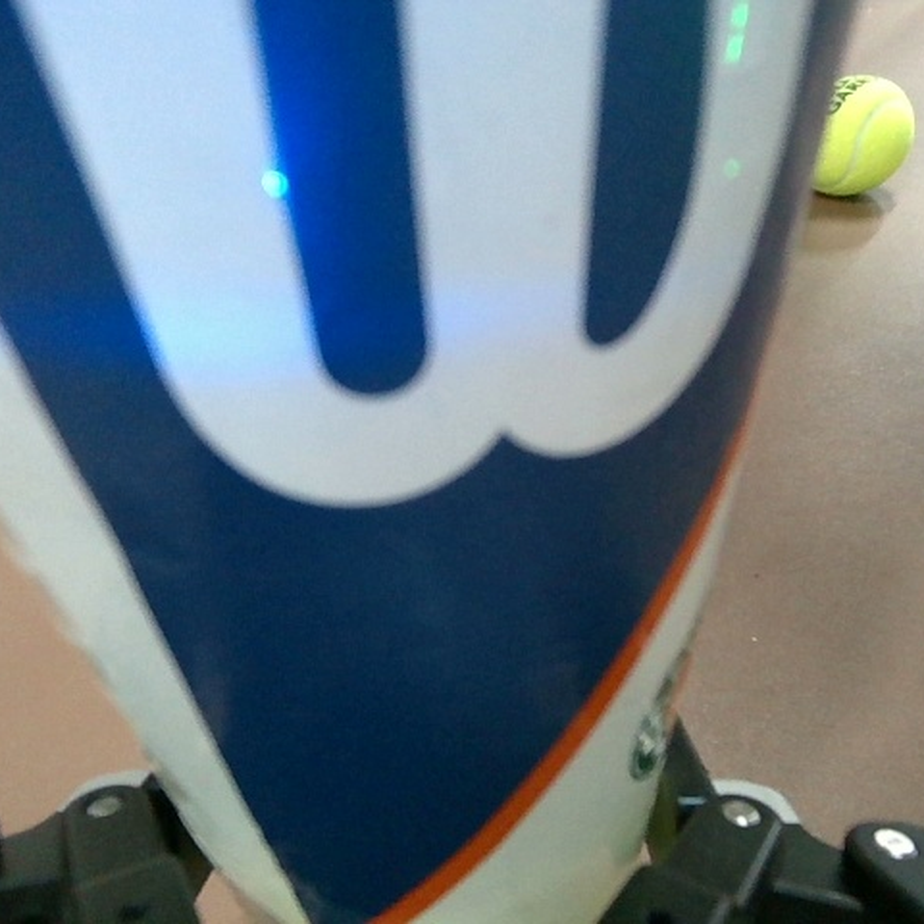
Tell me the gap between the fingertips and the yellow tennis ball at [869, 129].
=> About 426 mm
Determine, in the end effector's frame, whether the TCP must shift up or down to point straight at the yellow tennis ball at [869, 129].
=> Up
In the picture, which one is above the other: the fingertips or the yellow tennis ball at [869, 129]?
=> The yellow tennis ball at [869, 129]
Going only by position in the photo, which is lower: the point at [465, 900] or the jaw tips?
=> The point at [465, 900]
